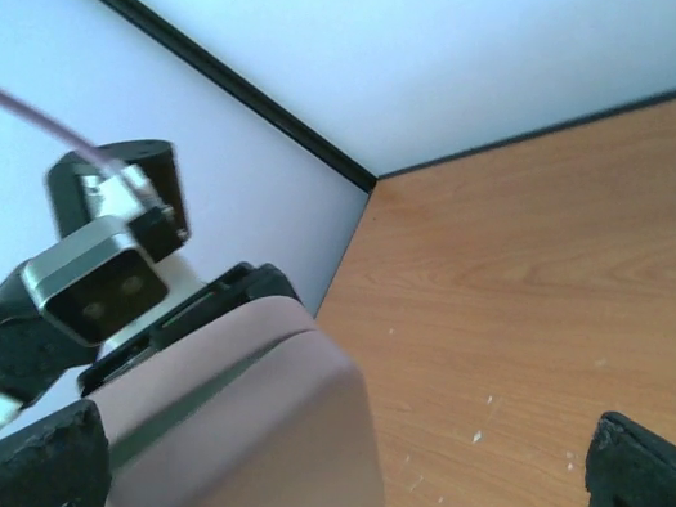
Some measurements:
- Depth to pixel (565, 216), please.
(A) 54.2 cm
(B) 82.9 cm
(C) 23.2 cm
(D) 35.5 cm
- A
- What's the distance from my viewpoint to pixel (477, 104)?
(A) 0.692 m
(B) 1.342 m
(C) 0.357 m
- A
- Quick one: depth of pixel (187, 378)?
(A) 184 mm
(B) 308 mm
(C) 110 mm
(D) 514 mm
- C
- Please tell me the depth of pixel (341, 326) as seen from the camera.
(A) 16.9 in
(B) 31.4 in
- B
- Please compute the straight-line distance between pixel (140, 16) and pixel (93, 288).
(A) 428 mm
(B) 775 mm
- B
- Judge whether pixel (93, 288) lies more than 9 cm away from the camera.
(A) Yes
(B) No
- A
